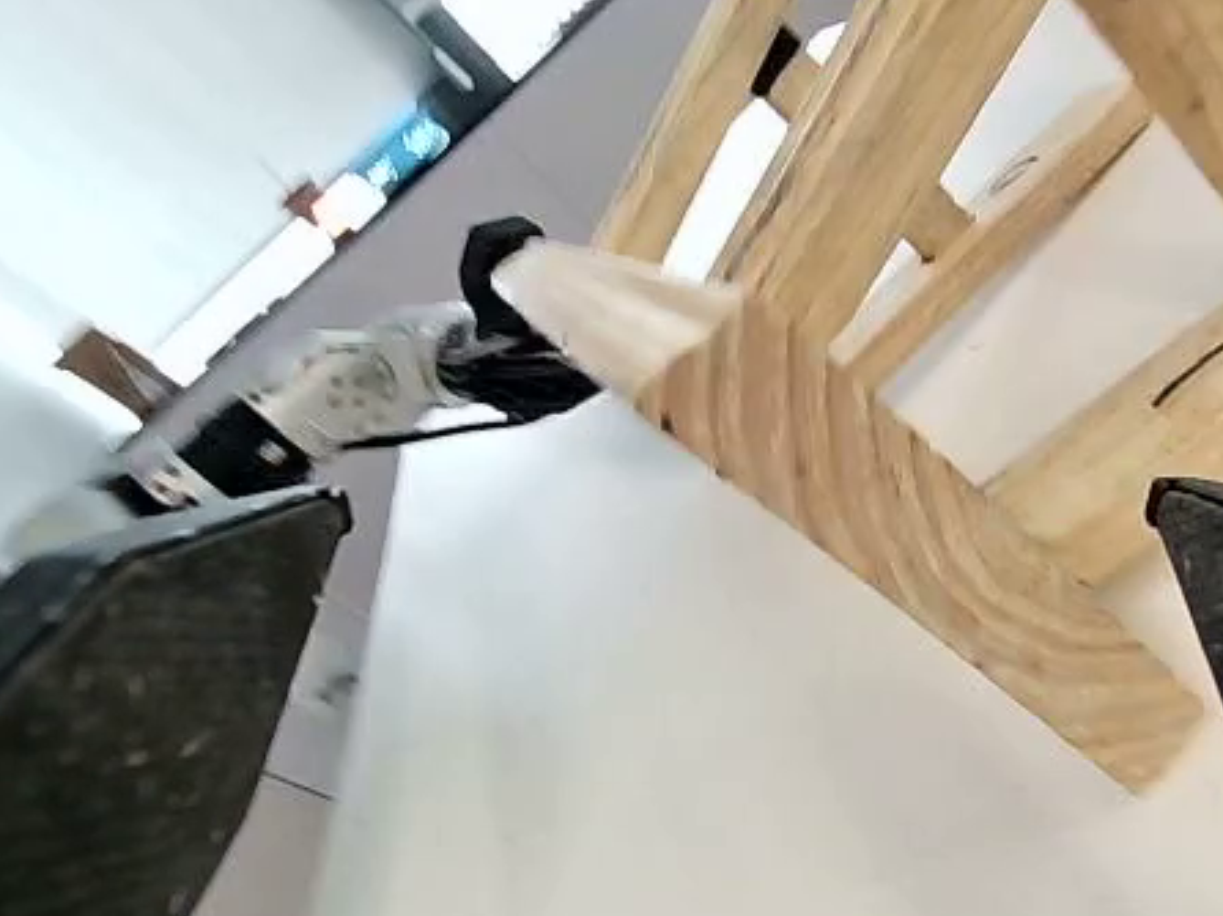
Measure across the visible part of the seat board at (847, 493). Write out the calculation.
Physical span ~ 2.5 cm
Endpoints: (813, 538), (901, 423)
Span in the image = sqrt((901 - 813)**2 + (538 - 423)**2) = 145 px
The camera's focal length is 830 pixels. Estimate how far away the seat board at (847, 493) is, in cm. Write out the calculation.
Distance from the camera = focal length * physical span / span in the image = 830 * 2.5 / 145 = 14.3 cm
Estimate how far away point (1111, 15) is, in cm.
17.4
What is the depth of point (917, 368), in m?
0.350
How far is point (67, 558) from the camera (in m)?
0.065
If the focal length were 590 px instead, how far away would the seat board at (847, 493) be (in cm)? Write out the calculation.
Distance from the camera = focal length * physical span / span in the image = 590 * 2.5 / 145 = 10.2 cm
